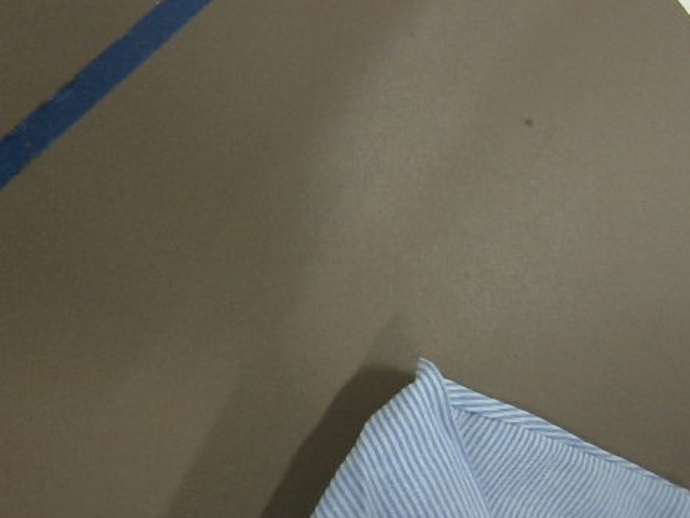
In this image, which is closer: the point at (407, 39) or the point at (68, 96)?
The point at (68, 96).
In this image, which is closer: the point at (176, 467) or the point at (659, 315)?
The point at (176, 467).
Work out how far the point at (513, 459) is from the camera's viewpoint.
25.2 centimetres.
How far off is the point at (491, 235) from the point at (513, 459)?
8.3 centimetres.
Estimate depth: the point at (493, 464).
24.9 centimetres.
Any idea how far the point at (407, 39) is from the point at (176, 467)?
17.1 centimetres.
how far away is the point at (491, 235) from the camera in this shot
26.3 centimetres.
